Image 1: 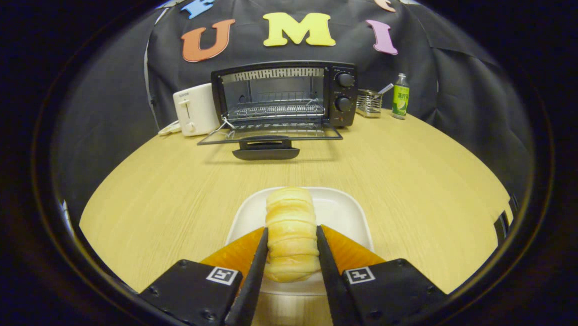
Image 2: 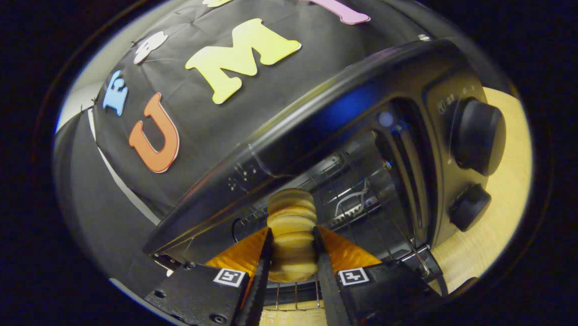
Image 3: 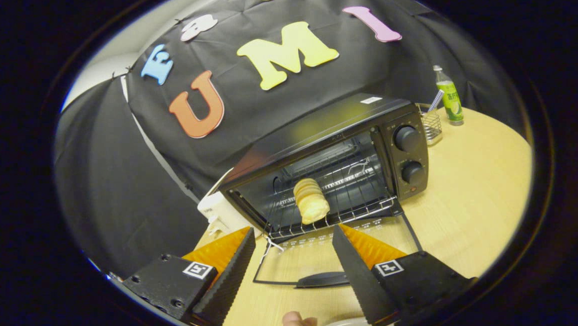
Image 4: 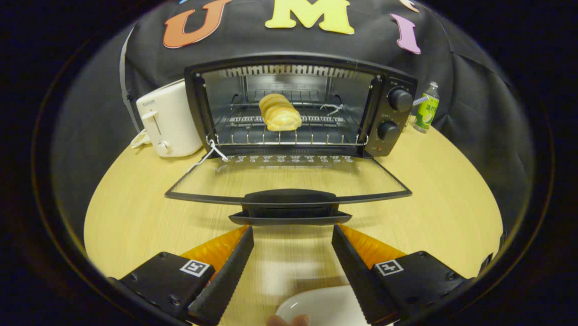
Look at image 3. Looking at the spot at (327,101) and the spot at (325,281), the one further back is the spot at (327,101).
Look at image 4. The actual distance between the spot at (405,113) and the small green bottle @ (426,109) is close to two hundred ninety millimetres.
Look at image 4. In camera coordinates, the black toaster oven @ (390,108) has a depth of one hundred eighty-five millimetres.
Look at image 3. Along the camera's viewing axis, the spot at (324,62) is four hundred seventy-six millimetres out.
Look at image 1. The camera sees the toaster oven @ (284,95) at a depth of four hundred ninety-nine millimetres.
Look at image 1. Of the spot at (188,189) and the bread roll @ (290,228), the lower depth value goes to the bread roll @ (290,228).
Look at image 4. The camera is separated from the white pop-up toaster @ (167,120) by two hundred eight millimetres.
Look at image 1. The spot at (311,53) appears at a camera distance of five hundred sixty-seven millimetres.
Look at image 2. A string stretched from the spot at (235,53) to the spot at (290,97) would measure two hundred seventy-one millimetres.
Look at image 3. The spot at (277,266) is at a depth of two hundred fifty-two millimetres.
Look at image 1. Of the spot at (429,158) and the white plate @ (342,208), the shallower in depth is the white plate @ (342,208).
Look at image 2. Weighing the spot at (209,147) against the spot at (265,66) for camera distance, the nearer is the spot at (265,66).
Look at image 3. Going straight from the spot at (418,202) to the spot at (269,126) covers five hundred thirty-five millimetres.
